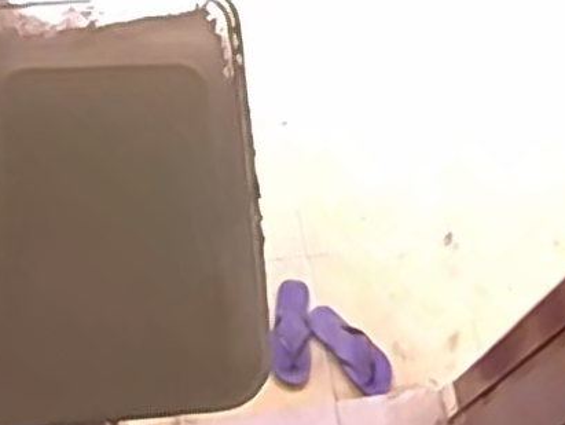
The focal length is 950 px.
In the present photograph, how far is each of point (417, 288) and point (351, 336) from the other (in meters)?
0.23

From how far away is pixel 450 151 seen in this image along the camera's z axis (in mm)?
2693

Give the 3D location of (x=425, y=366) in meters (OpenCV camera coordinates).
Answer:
(0.362, 0.390, 2.419)

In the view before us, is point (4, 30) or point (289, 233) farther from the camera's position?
point (289, 233)

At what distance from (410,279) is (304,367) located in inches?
14.95

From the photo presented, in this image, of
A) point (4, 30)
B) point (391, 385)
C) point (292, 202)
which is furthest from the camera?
point (292, 202)

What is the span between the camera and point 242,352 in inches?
12.69

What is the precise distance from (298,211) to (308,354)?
413 millimetres

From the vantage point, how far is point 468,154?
267.5 cm

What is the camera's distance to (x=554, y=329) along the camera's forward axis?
1.69 m

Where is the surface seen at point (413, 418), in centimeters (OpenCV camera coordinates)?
(31.9, 50.5, 233.3)

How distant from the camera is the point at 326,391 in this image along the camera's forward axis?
2.35 m

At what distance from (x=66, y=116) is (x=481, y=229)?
7.419ft

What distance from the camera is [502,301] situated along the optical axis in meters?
2.42

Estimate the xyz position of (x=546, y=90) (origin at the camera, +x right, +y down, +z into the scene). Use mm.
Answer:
(761, -353, 2796)

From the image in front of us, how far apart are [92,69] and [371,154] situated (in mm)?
2296

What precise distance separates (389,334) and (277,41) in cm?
91.1

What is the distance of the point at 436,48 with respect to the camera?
9.488 feet

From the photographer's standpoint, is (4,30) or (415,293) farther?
(415,293)

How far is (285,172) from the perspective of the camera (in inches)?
102.66

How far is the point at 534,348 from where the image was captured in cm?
179.8

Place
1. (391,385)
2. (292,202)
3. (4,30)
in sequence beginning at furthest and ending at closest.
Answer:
(292,202)
(391,385)
(4,30)

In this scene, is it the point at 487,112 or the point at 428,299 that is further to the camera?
the point at 487,112
